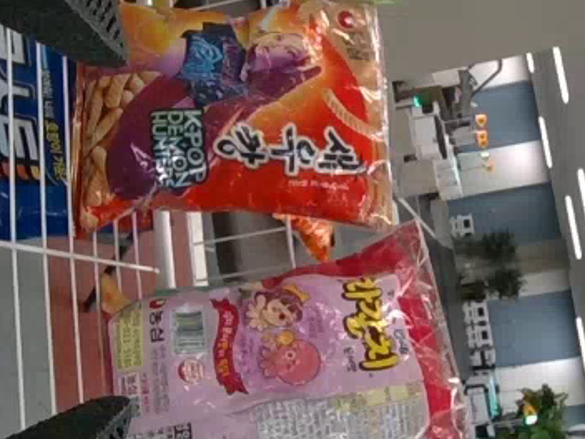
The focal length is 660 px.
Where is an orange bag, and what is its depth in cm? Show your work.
Position in the image: (255, 112)
Edges: (75, 120), (385, 111)
Size in pixels = √((385 - 75)² + (120 - 111)²) = 310 px
Actual size ≈ 19.5 cm
Distance from the camera = focal length × actual size / size in pixels = 660 × 19.5 / 310 = 41.5 cm
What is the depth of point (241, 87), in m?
0.404
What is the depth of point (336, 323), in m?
0.391
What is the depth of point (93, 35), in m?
0.142
